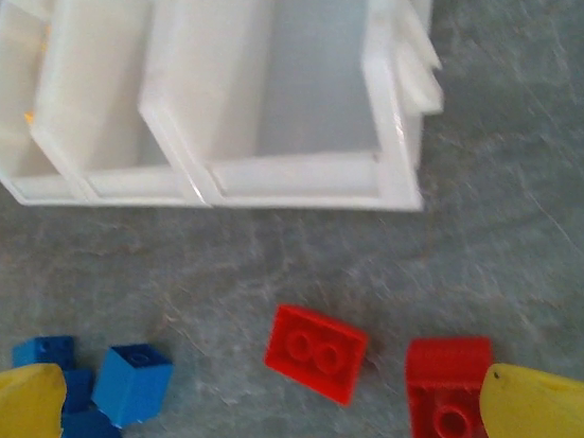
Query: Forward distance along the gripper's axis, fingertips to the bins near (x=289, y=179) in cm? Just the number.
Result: 12.0
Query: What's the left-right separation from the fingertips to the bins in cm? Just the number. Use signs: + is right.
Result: +0.8
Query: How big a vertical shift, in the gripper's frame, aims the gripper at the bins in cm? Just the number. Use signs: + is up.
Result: +0.7
